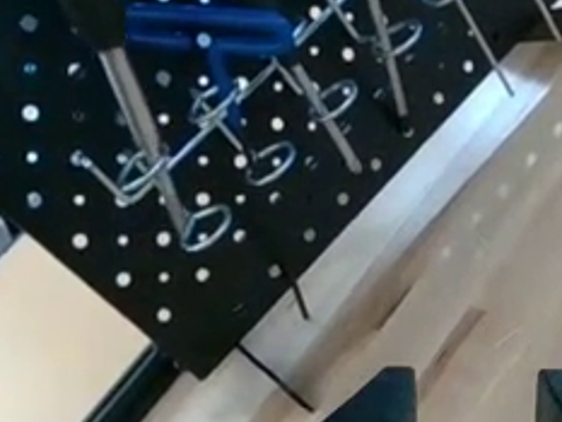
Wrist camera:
[request] I'm trying to figure out if pixel (x=558, y=321) or pixel (x=377, y=266) is closer to the camera. Which?
[reply] Pixel (x=558, y=321)
[request] I'm trying to figure out if pixel (x=191, y=394) or pixel (x=276, y=141) is closer to the camera. Which?
[reply] Pixel (x=276, y=141)
[request] What distance separates pixel (x=346, y=162) from the camera? A rough figure will do.
[reply] 380 millimetres
[request] what is distance of pixel (x=223, y=66) to the camera
A rough figure will do.
[reply] 334 millimetres
[request] Can you estimate how far pixel (x=558, y=321) is from pixel (x=223, y=66)? A rough figure will do.
[reply] 170 millimetres
[request] What depth would a depth sensor at the camera report for pixel (x=186, y=244)? A rough figure will do.
[reply] 360 millimetres
[request] So how far is pixel (x=191, y=394) from pixel (x=377, y=266)? A rough figure will do.
[reply] 125 millimetres
